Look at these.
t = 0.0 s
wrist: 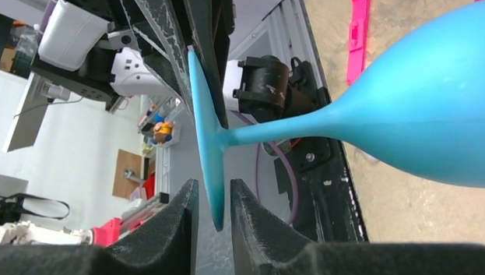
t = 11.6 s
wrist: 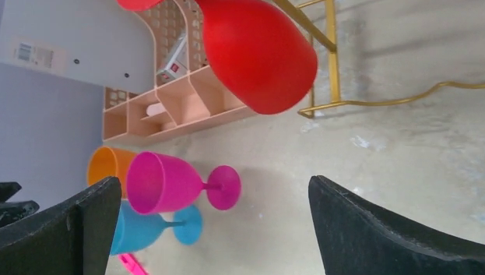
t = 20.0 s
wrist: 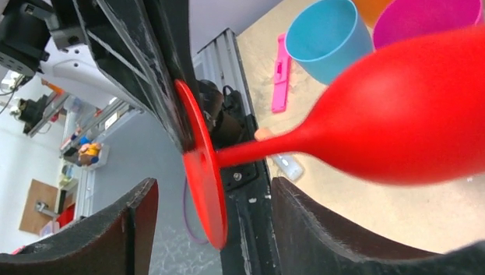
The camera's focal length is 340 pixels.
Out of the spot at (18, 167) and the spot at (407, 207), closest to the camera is the spot at (407, 207).
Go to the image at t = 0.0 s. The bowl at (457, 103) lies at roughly 4.5 inches from the camera.
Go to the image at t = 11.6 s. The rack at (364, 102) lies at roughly 18.0 inches from the camera.
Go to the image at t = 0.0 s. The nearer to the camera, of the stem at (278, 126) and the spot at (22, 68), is the stem at (278, 126).
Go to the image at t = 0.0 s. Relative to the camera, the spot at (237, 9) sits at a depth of 29.7 inches.
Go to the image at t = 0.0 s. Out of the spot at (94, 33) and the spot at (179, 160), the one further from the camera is the spot at (179, 160).
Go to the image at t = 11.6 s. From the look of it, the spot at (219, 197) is 22.3 inches from the camera.
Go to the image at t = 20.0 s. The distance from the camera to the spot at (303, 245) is 3.8 inches.
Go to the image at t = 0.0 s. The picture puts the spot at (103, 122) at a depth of 117.2 inches.
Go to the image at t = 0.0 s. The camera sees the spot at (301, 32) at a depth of 26.2 inches.
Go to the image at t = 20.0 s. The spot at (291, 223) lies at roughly 4.3 inches from the camera.
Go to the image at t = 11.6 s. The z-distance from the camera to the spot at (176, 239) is 24.2 inches.
